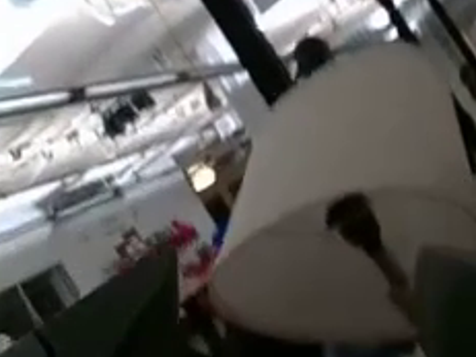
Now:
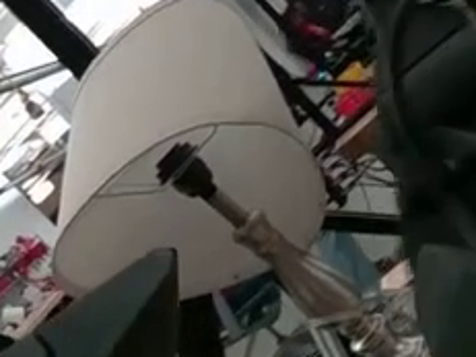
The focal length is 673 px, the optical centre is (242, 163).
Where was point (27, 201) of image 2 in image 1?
[189, 187]
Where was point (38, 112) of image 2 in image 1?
[215, 105]
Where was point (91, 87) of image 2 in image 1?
[278, 119]
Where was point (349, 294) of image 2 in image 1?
out of view
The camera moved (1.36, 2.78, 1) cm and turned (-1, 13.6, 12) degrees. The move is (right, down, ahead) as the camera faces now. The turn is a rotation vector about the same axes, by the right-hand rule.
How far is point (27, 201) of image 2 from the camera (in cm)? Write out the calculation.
Same point in image 1: (189, 187)
Lens distortion: small
Without the rotation = (189, 187) rotated by (1, -13.6, -12) degrees = (29, 204)
Parallax in y = 204 - 201 = 3 px, too small to triangulate
Depth by eye ~ 495.4 cm
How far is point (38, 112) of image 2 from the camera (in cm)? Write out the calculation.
Same point in image 1: (215, 105)
Lens distortion: small
Without the rotation = (215, 105) rotated by (1, -13.6, -12) degrees = (38, 115)
Parallax in y = 115 - 112 = 3 px, too small to triangulate
Depth by eye ~ 505.1 cm
